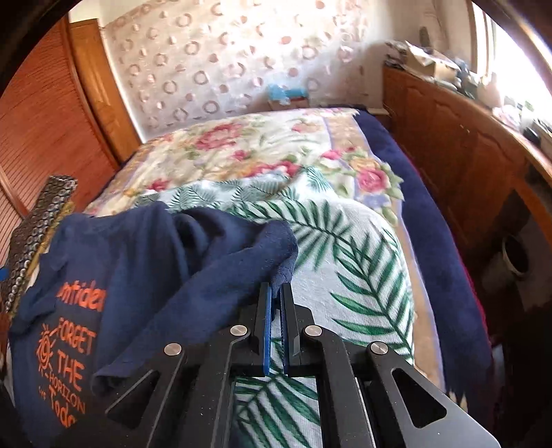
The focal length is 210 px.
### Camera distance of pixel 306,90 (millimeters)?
1399

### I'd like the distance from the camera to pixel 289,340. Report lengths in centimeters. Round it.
7

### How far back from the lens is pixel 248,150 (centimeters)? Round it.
76

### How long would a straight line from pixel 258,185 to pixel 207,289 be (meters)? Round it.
0.49

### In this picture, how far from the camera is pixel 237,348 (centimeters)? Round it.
7

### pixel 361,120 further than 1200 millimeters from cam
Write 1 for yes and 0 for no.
0

